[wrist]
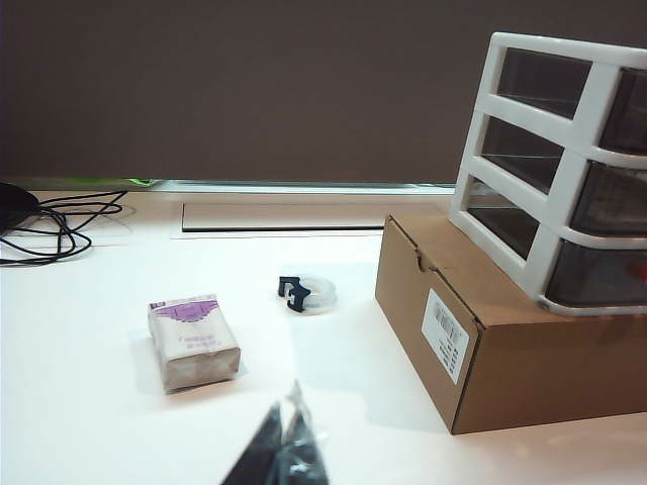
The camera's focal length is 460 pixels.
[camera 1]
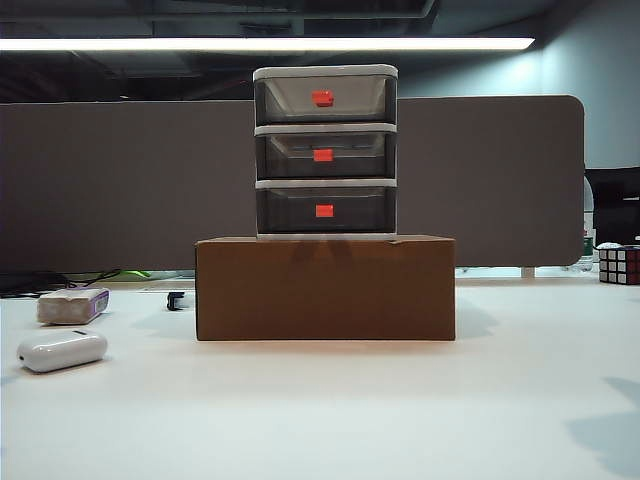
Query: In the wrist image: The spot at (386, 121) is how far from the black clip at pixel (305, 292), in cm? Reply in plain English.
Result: approx 35.4 centimeters
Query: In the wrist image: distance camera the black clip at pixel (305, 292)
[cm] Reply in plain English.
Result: Depth: 43.0 centimeters.
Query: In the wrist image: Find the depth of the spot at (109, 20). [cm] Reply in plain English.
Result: 54.9 centimeters from the camera.
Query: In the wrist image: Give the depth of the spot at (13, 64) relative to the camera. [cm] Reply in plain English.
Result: 54.9 centimeters from the camera.
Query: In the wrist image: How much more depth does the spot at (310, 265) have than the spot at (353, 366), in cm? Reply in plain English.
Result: Approximately 14.1 centimeters.
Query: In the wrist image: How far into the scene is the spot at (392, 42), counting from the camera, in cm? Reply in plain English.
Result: I'd say 62.8 centimeters.
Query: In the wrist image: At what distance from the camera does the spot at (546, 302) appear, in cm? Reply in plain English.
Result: Approximately 30.3 centimeters.
